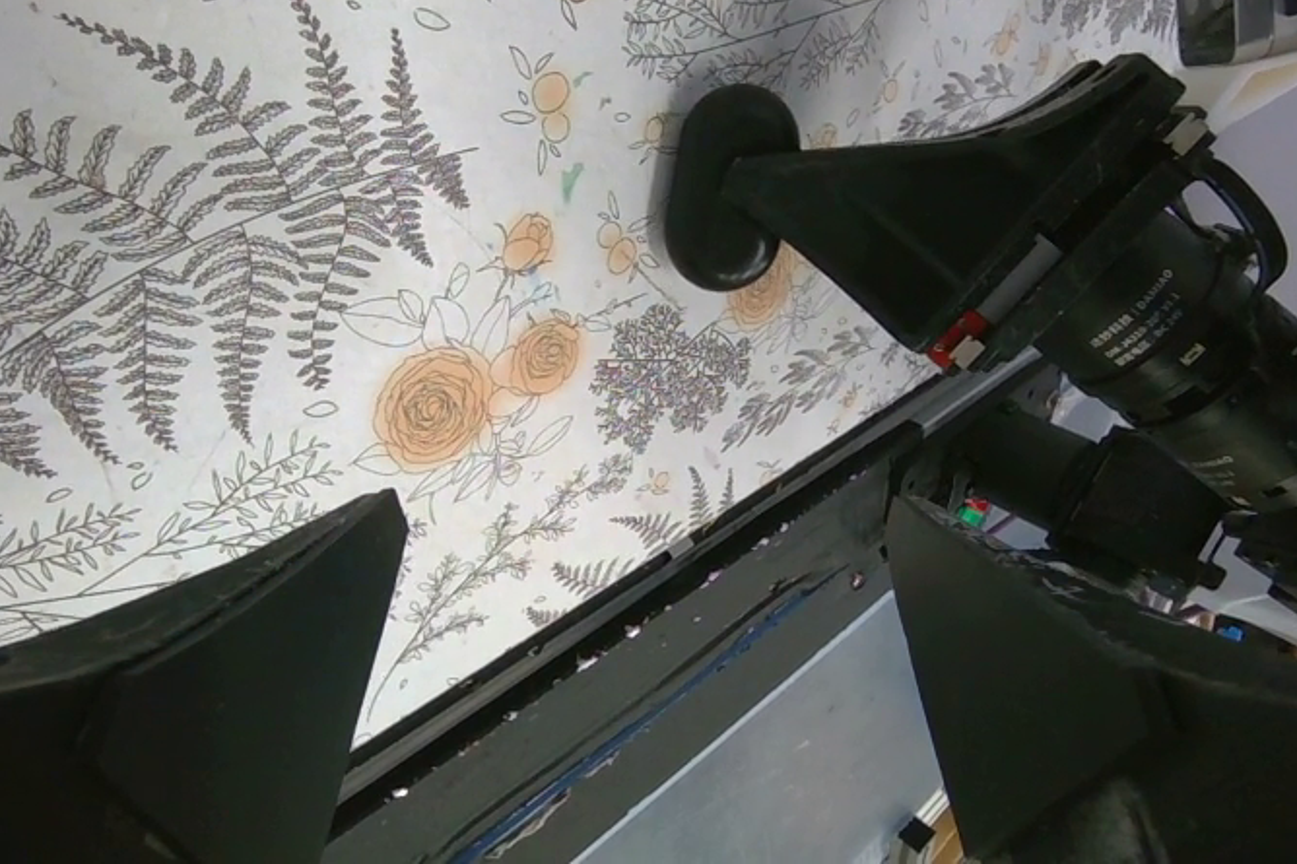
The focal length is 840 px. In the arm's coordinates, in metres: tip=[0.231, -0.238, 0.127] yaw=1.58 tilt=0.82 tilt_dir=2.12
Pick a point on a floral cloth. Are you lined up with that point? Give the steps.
Floral cloth: pixel (251, 276)
Spot straight below the gripper: (350, 325)
Error right in the picture ~ -0.023 m
Error up in the picture ~ 0.019 m
Picture right, in the arm's axes = (cos(yaw), sin(yaw)) = (cos(1.58), sin(1.58)) = (-0.009, 1.000)
Picture up, in the arm's axes = (-sin(yaw), cos(yaw)) = (-1.000, -0.009)
Move = error right * picture right + error up * picture up = -0.023 * (-0.009, 1.000) + 0.019 * (-1.000, -0.009) = (-0.019, -0.023) m
Goal = tip + move = (0.231, -0.238) + (-0.019, -0.023) = (0.212, -0.261) m
Length of the move = sqrt((-0.019)**2 + (-0.023)**2) = 0.030 m
Lined up (within 0.02 m)? 0.030 >= 0.02, so no
